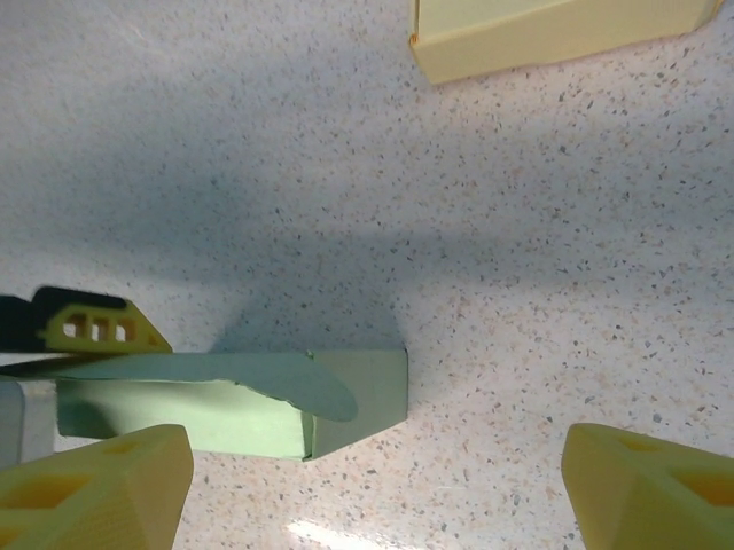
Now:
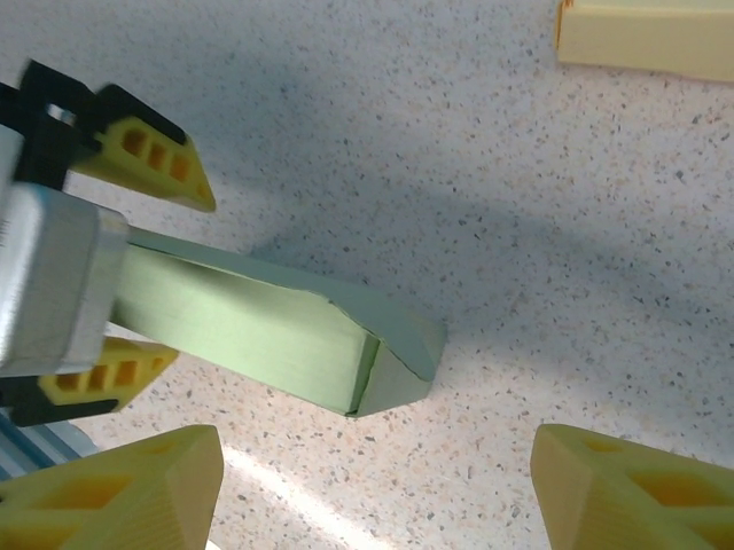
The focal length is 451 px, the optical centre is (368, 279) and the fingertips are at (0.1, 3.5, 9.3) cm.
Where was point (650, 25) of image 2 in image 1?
[488, 36]
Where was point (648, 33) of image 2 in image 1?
[490, 42]
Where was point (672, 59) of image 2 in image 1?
[523, 54]
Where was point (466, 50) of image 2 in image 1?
[354, 99]
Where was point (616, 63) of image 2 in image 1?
[480, 71]
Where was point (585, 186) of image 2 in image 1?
[487, 184]
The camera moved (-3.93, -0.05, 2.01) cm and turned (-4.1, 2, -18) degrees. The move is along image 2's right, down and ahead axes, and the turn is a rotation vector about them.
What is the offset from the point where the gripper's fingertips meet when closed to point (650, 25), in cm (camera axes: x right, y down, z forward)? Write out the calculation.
Match in image 1: (488, 36)
Lens distortion: small
Corrected for the turn = (488, 36) rotated by (4.1, -2, 18) degrees = (552, 45)
Disparity in x = 552 - 650 = -98 px
Pixels from centre = 552 - 368 = 184 px
Depth = (focal length * move right - pixels from centre * move ahead) / disparity = (451 * (-3.93) - 184 * 2.01) / (-98) = (-1772.43 - 369.84) / (-98) = -2142.27 / (-98) = 21.9 cm
Right of the camera: about 13.9 cm
Down from the camera: about -12.6 cm
Offset = (right, down, depth) - fingertips = (13.9, -12.6, 21.9) - (0.1, 3.5, 9.3) = (13.8, -16.1, 12.6) cm
If I closed now, would that point be between the fingertips? no
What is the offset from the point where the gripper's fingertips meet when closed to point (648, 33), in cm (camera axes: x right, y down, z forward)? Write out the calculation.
Match in image 1: (490, 42)
Lens distortion: small
Corrected for the turn = (490, 42) rotated by (4.1, -2, 18) degrees = (552, 52)
Disparity in x = 552 - 648 = -96 px
Pixels from centre = 552 - 368 = 184 px
Depth = (focal length * move right - pixels from centre * move ahead) / disparity = (451 * (-3.93) - 184 * 2.01) / (-96) = (-1772.43 - 369.84) / (-96) = -2142.27 / (-96) = 22.3 cm
Right of the camera: about 14.1 cm
Down from the camera: about -12.4 cm
Offset = (right, down, depth) - fingertips = (14.1, -12.4, 22.3) - (0.1, 3.5, 9.3) = (14.0, -15.9, 13.0) cm
If I closed now, would that point be between the fingertips? no
